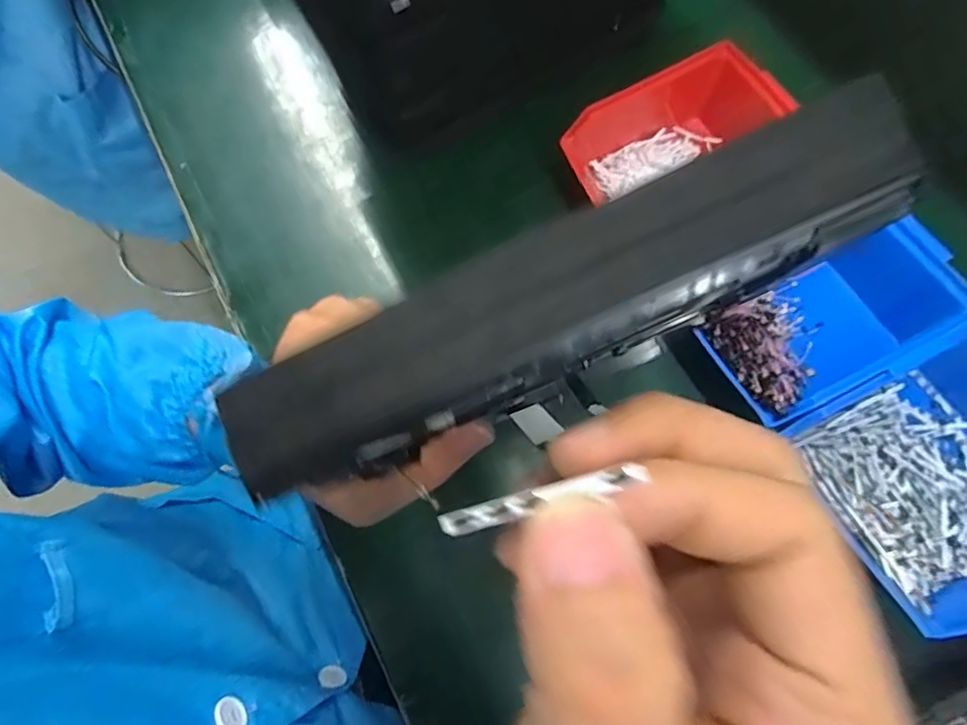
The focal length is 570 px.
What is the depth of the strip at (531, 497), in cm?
10.3
